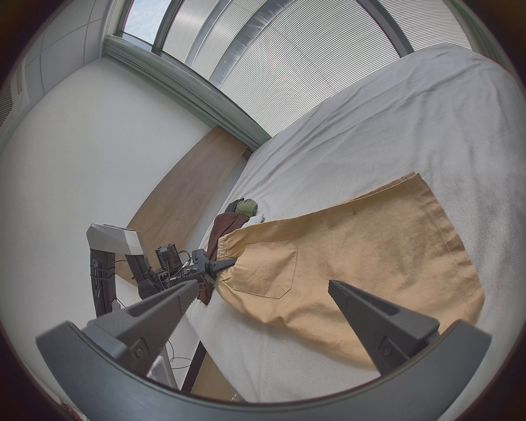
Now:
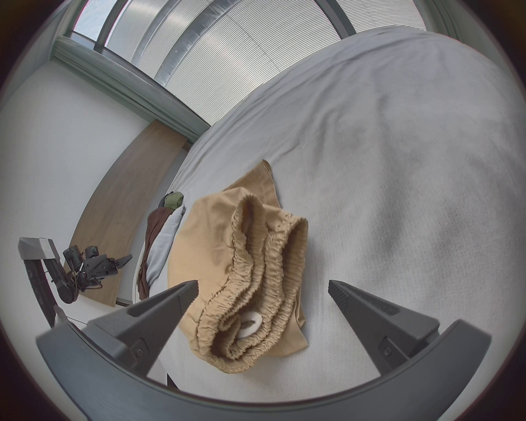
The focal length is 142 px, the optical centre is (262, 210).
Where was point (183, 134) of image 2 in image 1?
[244, 142]
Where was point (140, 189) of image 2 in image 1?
[202, 190]
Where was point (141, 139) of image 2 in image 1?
[204, 143]
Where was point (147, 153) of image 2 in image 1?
[210, 157]
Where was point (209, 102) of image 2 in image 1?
[272, 112]
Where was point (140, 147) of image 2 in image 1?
[203, 151]
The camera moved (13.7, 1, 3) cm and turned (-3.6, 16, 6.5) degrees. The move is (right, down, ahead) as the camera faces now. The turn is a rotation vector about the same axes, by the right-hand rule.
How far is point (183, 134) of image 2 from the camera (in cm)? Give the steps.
Match in image 1: (244, 142)
Lens distortion: too large to triangulate
Depth by eye ~ 117.2 cm
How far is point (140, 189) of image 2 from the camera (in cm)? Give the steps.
Match in image 1: (202, 190)
Lens distortion: too large to triangulate
Depth by eye ~ 82.8 cm
